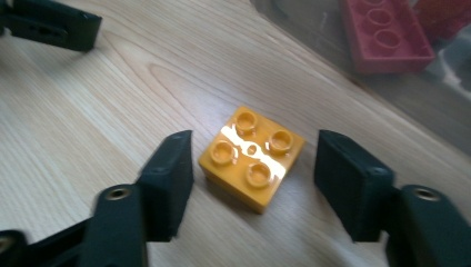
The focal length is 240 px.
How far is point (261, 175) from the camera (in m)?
0.088
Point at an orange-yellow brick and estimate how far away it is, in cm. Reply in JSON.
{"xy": [248, 158], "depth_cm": 9.4}
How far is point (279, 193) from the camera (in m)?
0.105
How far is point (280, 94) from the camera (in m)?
0.129
